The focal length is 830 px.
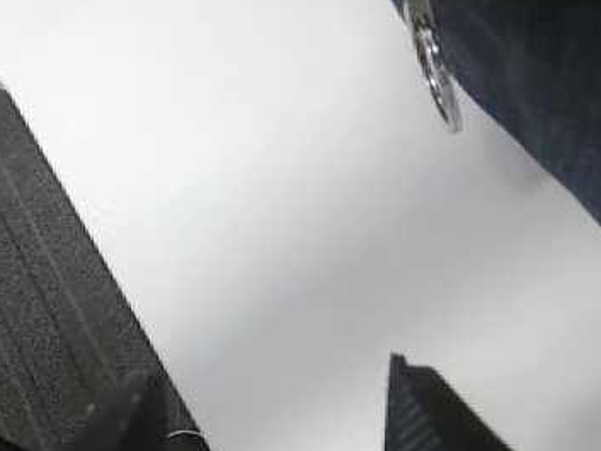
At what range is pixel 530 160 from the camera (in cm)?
23.3

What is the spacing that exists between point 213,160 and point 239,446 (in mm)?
92

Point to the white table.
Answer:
(246, 179)

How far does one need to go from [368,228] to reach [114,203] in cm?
8.8

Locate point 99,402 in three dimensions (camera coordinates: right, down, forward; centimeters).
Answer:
(-25.3, 22.3, 104.1)

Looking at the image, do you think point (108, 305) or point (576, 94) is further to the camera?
point (108, 305)

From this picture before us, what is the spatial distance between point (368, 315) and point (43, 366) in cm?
94.4

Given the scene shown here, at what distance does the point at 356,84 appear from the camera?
0.263 meters

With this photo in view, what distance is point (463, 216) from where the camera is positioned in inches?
9.14

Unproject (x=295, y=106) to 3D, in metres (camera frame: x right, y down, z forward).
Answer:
(-0.002, -0.038, 0.266)

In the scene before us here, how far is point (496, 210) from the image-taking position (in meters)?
0.230

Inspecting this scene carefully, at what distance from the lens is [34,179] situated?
1216mm

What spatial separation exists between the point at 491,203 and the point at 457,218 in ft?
0.033

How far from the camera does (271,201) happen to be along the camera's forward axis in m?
0.255

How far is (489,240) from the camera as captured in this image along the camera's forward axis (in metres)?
0.227

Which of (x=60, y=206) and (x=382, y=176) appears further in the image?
(x=60, y=206)

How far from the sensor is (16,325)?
112.8 centimetres
